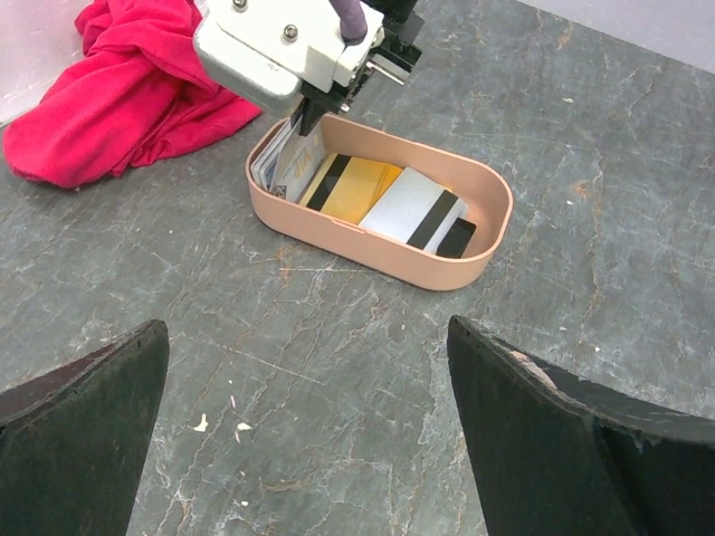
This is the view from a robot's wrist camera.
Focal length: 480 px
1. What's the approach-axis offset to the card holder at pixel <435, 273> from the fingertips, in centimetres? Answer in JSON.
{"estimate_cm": 11.9}
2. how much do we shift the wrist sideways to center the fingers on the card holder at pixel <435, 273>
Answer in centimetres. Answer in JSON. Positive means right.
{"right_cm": 8.3}
